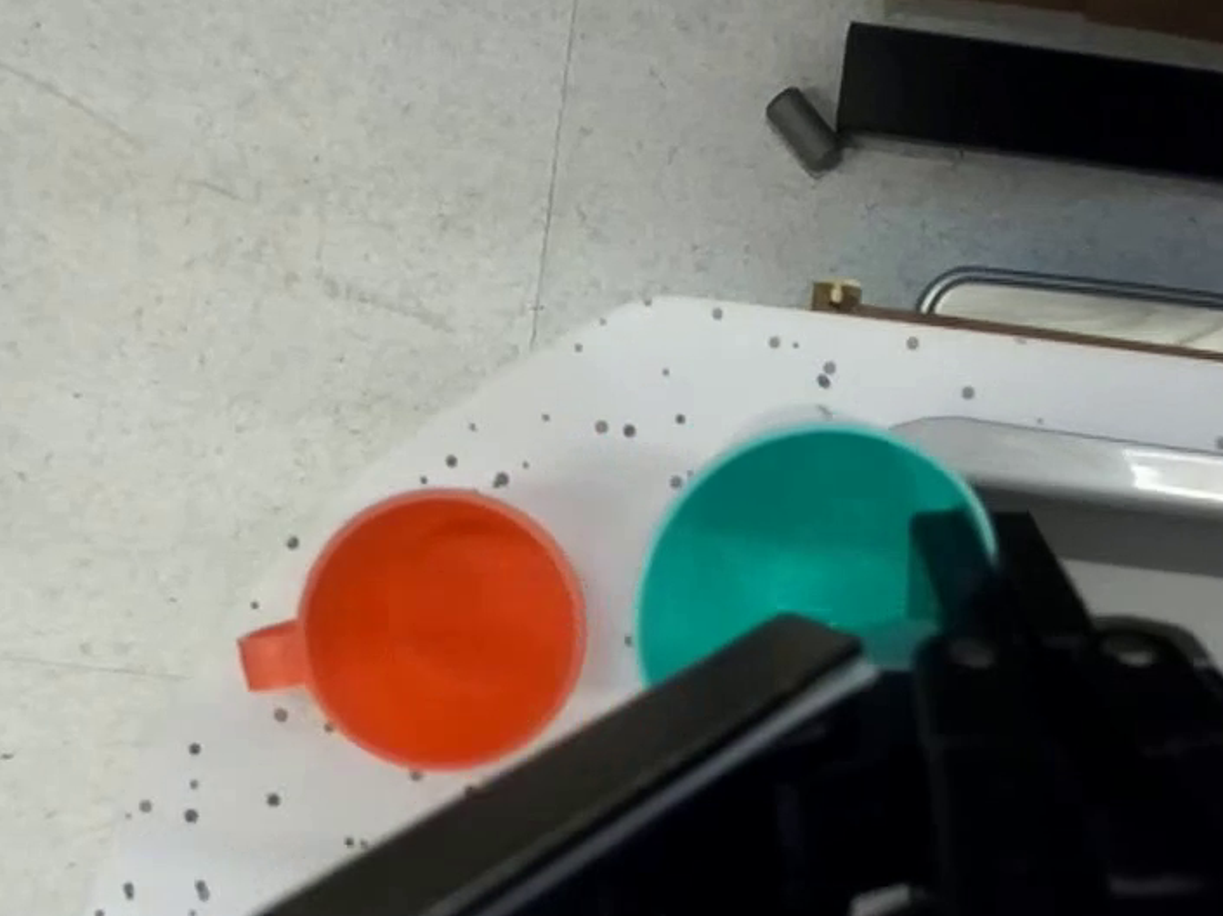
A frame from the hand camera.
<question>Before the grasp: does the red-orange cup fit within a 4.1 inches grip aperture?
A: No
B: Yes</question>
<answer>B</answer>
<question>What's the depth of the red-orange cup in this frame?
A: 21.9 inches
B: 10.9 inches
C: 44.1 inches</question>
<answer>B</answer>
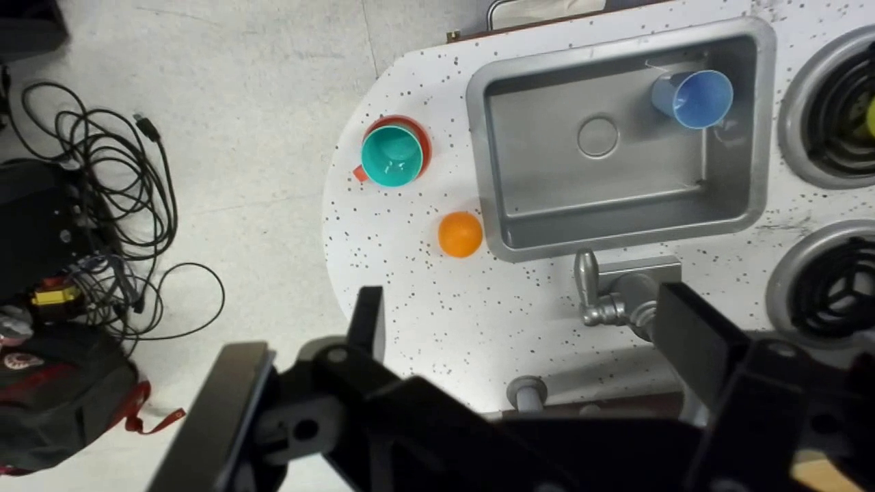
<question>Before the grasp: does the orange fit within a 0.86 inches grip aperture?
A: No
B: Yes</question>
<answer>A</answer>
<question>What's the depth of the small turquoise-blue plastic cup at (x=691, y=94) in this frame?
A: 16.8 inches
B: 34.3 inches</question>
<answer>A</answer>
